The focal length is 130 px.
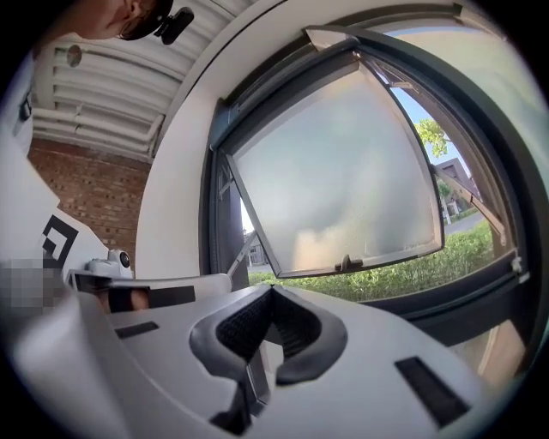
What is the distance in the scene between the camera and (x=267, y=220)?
679 mm

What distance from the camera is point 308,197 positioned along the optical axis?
21.32 inches

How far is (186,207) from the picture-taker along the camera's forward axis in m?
0.502

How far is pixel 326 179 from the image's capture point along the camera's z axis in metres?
0.485

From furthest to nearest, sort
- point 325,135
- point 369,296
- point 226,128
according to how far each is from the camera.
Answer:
1. point 369,296
2. point 226,128
3. point 325,135

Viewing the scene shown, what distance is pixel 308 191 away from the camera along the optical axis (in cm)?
53.5

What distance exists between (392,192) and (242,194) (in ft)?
2.201

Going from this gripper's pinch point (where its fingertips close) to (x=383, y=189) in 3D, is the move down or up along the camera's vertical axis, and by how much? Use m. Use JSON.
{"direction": "up", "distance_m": 0.167}

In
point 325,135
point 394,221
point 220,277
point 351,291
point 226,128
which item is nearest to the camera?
point 220,277

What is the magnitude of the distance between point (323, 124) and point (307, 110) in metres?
0.100

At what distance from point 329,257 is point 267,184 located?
17.89 inches

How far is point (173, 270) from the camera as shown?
394 mm

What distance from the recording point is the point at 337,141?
0.422 meters

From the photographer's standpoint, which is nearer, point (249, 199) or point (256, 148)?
point (256, 148)

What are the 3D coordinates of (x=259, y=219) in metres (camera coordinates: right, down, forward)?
(-0.077, -0.008, 0.705)

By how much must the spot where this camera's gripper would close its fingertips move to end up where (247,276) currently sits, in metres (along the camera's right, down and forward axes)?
(-0.120, 0.216, 0.491)

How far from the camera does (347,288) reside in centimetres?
95.2

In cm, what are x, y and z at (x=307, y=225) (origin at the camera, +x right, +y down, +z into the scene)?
(15.3, 2.1, 57.2)

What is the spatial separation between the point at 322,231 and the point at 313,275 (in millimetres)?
216

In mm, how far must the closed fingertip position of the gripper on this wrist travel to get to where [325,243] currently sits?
499

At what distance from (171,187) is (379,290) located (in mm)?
1452

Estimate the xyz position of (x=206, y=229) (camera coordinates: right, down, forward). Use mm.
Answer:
(-284, 34, 511)

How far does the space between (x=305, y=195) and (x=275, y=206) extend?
0.159 metres

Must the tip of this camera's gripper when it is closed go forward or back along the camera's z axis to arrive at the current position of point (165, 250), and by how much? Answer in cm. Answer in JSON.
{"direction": "forward", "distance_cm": 28.4}

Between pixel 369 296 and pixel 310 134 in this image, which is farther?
pixel 369 296

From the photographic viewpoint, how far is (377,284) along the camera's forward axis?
0.788 meters
